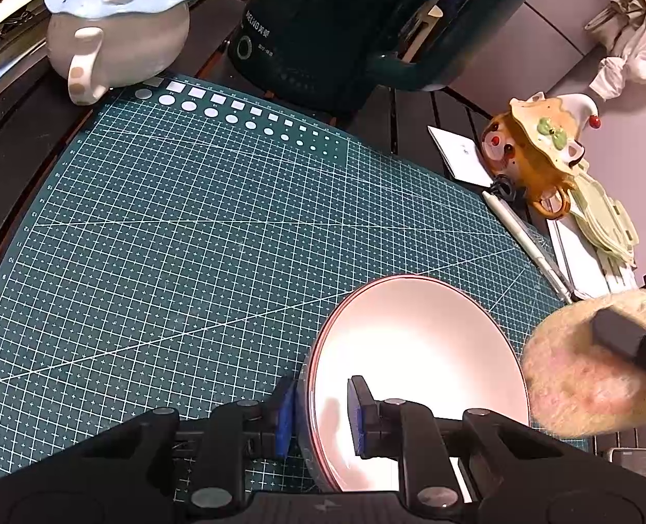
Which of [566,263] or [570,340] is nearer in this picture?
[570,340]

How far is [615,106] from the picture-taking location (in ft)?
3.796

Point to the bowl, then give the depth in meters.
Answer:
(418,349), 0.175 meters

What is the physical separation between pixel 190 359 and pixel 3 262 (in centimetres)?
11.8

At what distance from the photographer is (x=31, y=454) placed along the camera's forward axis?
0.118 m

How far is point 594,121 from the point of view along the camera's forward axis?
302 millimetres

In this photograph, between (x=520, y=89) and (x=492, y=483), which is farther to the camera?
(x=520, y=89)

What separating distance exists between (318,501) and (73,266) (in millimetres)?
174

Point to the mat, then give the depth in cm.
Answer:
(171, 225), 20.5 cm

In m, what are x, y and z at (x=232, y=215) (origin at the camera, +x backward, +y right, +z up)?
(-0.226, -0.054, 0.029)

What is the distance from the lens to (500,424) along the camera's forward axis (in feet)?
0.267

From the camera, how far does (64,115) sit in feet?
0.687

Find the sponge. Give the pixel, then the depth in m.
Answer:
(594, 369), 0.138 m

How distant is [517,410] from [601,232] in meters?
0.375

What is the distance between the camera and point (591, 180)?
0.501 metres

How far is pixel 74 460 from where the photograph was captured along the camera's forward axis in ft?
0.203

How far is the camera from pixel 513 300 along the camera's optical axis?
0.983 ft

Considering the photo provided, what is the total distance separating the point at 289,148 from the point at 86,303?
177 mm

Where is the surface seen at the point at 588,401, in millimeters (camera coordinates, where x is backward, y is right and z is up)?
(-136, 122, -61)

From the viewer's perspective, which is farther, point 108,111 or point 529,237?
point 529,237
